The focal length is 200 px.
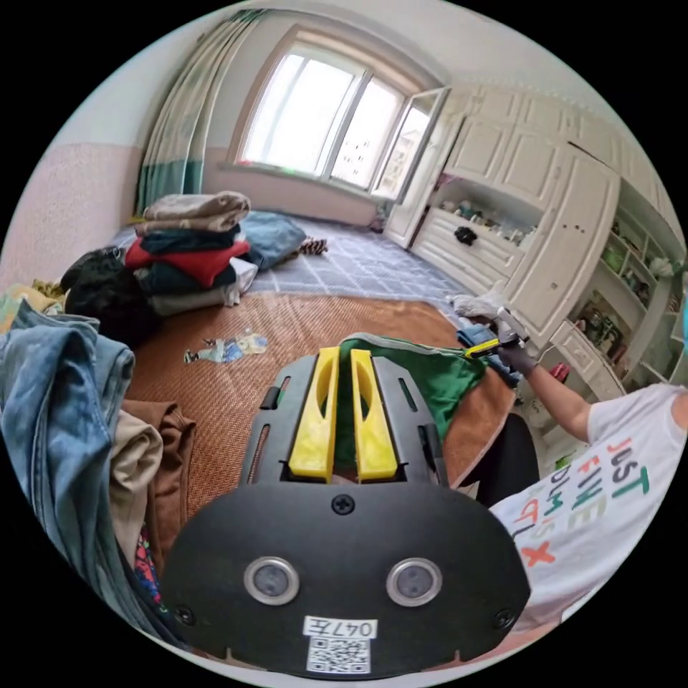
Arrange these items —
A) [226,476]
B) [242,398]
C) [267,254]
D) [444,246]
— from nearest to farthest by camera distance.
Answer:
[226,476], [242,398], [267,254], [444,246]

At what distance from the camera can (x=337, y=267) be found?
1615mm

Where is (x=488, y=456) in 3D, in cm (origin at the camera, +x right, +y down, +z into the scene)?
(70.4, 52.7, 76.2)

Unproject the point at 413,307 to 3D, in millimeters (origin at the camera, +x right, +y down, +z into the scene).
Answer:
(538, -338, 1532)

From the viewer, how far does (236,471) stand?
37.0 cm

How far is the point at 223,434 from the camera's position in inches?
16.69

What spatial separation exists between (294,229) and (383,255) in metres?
1.587

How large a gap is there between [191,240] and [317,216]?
10.093ft

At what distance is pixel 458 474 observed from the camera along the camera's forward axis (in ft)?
1.850

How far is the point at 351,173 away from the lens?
2.982 meters

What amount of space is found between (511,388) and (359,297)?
1308 millimetres

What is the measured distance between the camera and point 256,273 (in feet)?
3.432

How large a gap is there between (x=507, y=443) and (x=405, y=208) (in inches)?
141.86

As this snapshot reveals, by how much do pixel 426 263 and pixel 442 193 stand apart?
126.5 centimetres

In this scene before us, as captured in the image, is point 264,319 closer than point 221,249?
No

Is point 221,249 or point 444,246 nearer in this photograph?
point 221,249

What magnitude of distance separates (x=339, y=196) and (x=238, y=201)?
10.277 ft

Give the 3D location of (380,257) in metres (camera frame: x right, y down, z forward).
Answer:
(0.444, -1.174, 2.407)

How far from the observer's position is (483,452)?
66.4 centimetres

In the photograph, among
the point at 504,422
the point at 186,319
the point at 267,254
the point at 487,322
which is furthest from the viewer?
the point at 487,322

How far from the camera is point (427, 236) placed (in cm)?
280.9

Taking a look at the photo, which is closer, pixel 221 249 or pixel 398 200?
pixel 221 249

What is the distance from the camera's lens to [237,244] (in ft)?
2.335
